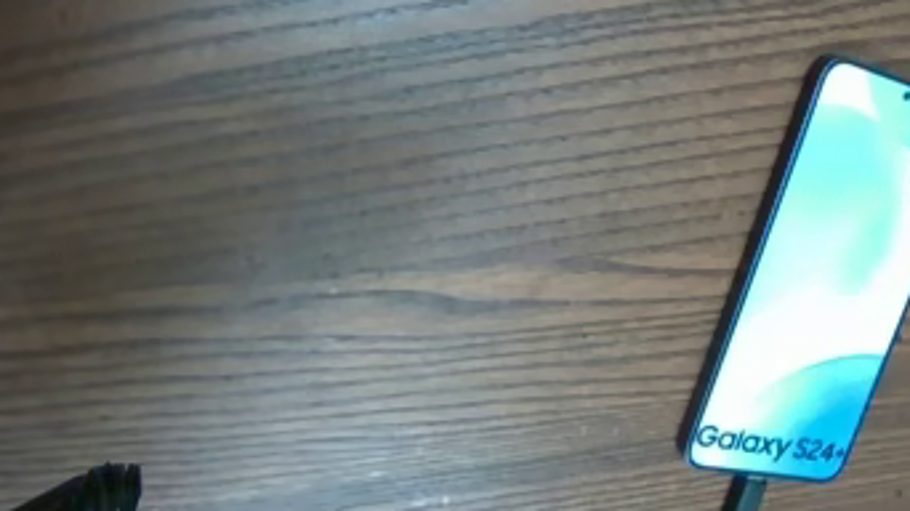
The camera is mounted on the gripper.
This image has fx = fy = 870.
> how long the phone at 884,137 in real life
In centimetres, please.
15.6 centimetres
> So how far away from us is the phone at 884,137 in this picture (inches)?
12.1 inches
